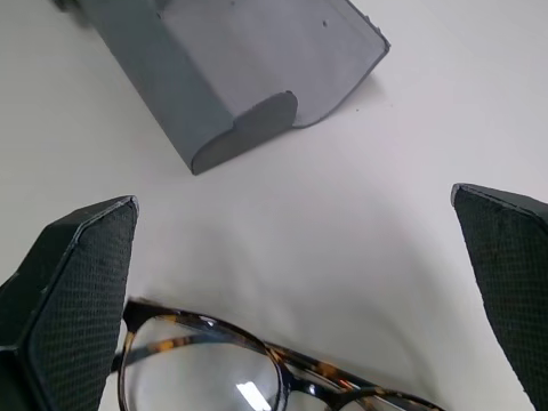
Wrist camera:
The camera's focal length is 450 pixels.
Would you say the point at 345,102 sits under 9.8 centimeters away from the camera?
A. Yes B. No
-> B. No
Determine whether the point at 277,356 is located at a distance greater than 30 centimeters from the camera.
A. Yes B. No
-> B. No
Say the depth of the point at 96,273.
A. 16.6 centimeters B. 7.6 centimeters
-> B. 7.6 centimeters
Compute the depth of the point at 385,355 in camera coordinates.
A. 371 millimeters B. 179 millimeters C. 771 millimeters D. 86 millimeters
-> B. 179 millimeters
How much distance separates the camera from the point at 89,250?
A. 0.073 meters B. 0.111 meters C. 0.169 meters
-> A. 0.073 meters
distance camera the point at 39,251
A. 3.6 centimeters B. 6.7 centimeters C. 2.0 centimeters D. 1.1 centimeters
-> B. 6.7 centimeters
